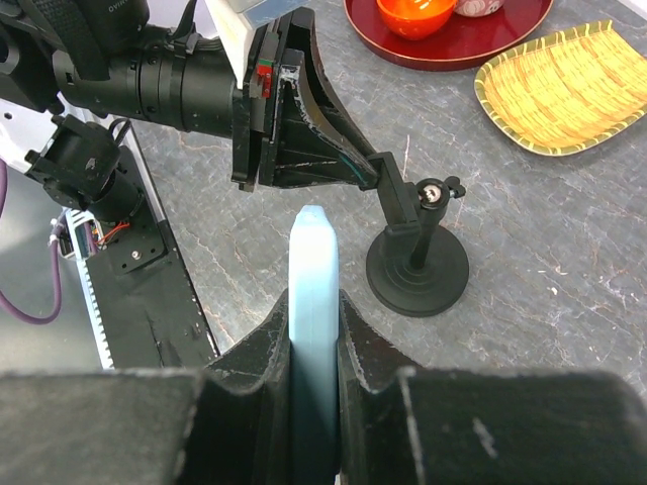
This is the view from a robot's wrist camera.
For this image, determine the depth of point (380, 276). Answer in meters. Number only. 0.438
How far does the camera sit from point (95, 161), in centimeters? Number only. 42.1
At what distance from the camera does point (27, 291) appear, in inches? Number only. 20.1
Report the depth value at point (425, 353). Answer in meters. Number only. 0.413
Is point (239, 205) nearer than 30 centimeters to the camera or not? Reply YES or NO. NO
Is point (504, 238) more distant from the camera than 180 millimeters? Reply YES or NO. YES
